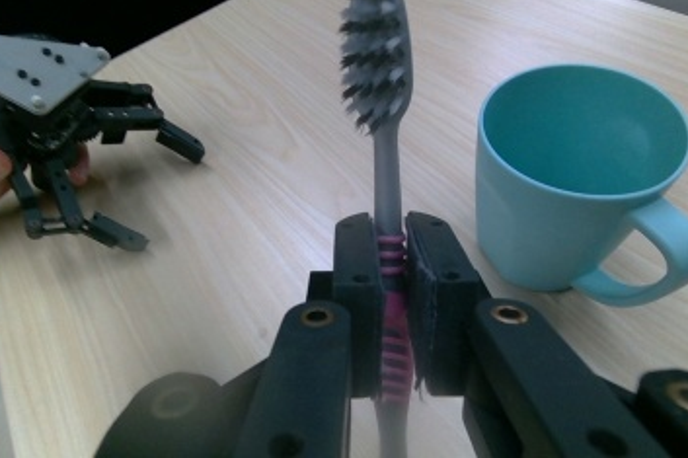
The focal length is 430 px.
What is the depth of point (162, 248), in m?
0.316
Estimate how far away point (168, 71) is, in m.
0.460
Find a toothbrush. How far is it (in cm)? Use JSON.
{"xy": [377, 63], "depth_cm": 8.4}
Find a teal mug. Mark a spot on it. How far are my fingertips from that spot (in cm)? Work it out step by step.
Where the fingertips would meet: pixel (385, 248), depth ≈ 11.2 cm
Teal mug: pixel (583, 149), depth ≈ 23.4 cm
Forward = object depth - fingertip depth = 23.4 - 11.2 = 12.2 cm
Right of the fingertips ≈ 12.0 cm
Down from the fingertips ≈ -4.8 cm
Distance = sqrt(forward^2 + right^2 + down^2) = sqrt(12.2^2 + 12.0^2 + (-4.8)^2) = 17.8 cm
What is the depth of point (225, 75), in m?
0.437
